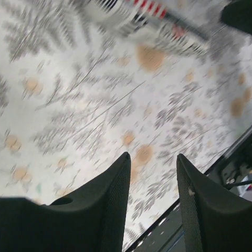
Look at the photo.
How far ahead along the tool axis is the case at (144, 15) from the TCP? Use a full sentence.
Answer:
In the pointing direction, the distance still to close between the jaws and the case at (144, 15) is 15.0 centimetres.
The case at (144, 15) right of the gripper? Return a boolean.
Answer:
False
